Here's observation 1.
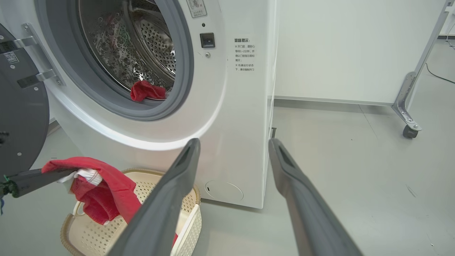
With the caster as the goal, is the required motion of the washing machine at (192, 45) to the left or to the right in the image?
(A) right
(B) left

A

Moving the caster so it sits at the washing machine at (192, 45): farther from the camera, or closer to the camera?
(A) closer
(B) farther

A

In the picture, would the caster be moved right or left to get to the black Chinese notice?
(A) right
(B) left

B

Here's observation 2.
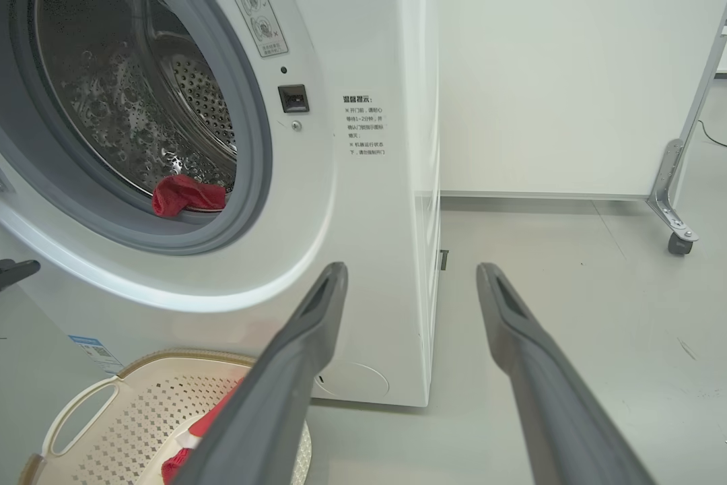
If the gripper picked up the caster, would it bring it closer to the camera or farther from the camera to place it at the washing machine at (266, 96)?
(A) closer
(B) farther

A

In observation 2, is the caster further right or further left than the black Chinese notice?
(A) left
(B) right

B

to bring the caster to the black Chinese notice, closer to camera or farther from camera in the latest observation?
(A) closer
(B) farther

A

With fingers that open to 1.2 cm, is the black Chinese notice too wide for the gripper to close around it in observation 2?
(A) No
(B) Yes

B

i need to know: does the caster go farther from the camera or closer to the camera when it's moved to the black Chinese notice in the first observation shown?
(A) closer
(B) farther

A

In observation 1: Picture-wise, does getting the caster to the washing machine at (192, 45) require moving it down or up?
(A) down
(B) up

B

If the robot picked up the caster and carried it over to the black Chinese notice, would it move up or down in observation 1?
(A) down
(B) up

B

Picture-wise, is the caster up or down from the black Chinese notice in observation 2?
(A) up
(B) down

B

